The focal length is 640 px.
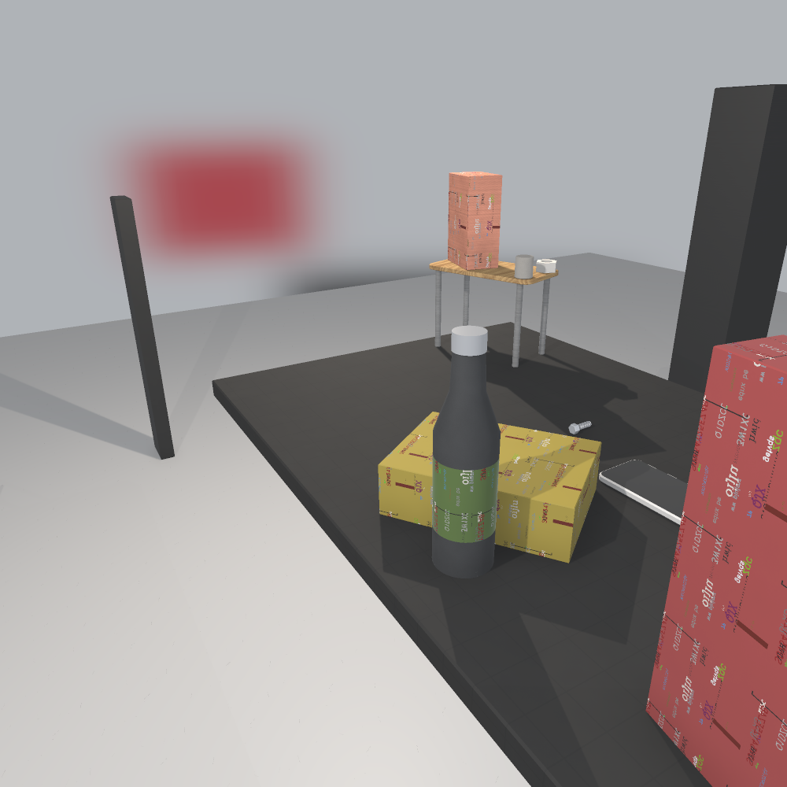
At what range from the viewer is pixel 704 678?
396 mm

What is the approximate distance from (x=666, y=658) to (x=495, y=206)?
0.82 meters

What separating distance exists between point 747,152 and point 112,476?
110.64 inches

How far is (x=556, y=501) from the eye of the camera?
599 mm

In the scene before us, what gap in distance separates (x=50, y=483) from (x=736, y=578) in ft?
8.49

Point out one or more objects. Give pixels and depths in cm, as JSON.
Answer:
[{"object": "cylinder", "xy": [523, 267], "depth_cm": 103.6}, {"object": "box", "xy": [474, 219], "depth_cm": 108.4}]

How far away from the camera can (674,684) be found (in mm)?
424

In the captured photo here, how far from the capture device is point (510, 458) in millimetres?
678

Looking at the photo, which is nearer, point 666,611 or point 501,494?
point 666,611

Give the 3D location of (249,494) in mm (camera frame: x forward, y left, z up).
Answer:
(2353, 529, -372)

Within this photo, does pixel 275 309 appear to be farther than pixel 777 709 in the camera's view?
Yes

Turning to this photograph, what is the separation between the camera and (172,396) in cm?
323.4

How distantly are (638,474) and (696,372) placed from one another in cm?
246.4

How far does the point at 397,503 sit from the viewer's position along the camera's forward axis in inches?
26.72

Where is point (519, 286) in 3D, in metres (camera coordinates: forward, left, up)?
(1.054, -0.208, 0.176)

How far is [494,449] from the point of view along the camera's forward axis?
554 millimetres

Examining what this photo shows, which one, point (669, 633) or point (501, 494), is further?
point (501, 494)

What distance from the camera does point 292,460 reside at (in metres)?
0.81
